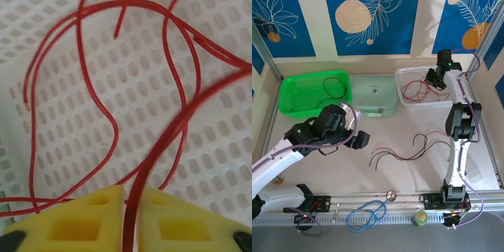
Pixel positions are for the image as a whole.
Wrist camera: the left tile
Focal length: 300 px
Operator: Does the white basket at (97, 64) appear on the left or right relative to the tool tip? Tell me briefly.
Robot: Easy: left.
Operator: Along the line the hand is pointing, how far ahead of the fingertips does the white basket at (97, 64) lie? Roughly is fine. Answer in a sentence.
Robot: That'd be 5 inches.
